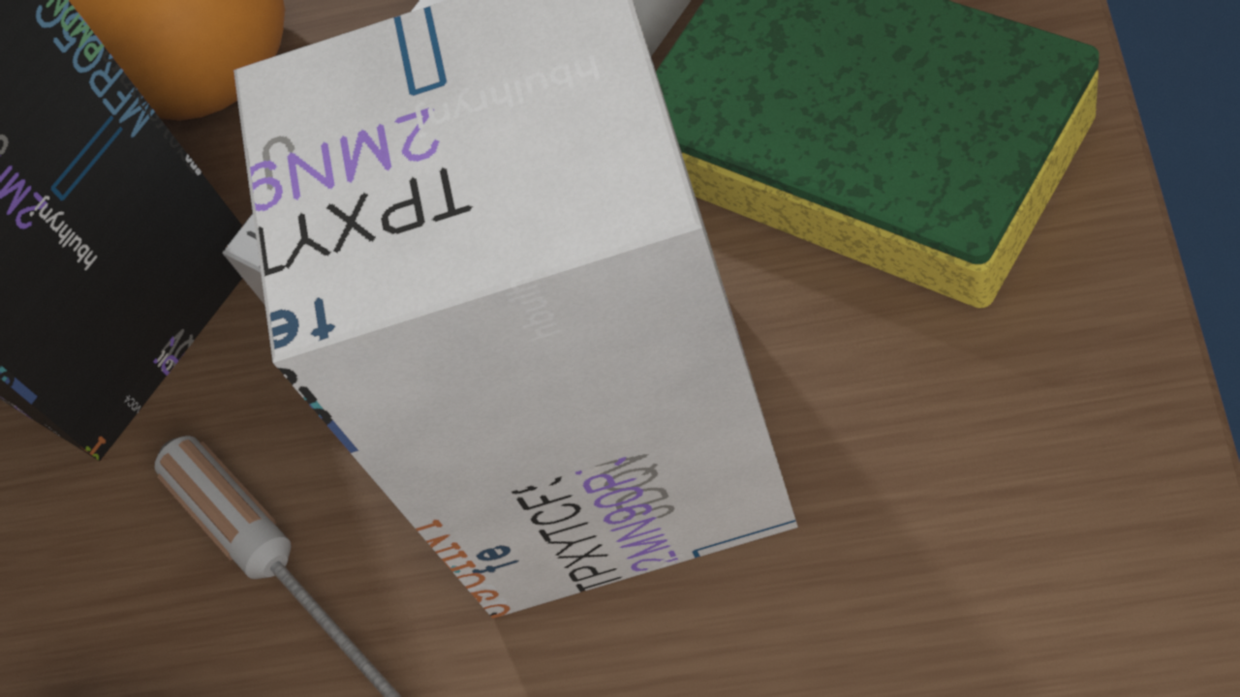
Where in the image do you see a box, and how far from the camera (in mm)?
(508, 293), 268 mm

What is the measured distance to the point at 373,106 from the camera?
0.290m

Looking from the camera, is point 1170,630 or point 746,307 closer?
point 1170,630

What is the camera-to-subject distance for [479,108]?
28.5cm

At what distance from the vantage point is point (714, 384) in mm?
310

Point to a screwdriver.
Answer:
(244,531)

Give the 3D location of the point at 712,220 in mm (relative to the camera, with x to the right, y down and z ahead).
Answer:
(24, -33, 421)

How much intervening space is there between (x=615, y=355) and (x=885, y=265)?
12.6 cm

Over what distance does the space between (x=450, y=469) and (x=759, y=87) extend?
14.1 centimetres

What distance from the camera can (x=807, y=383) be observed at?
39.3 cm

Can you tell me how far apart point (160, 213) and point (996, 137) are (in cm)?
20.3

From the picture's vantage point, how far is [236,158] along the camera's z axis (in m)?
0.465

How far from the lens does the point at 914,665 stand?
1.169 feet

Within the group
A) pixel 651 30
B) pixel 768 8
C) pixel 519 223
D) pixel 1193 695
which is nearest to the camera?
pixel 519 223

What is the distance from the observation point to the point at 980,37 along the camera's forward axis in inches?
15.62

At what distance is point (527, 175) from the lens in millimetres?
276

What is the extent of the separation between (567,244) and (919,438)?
0.467 ft

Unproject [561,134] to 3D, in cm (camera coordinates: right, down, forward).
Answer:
(-1.0, -3.6, 27.9)
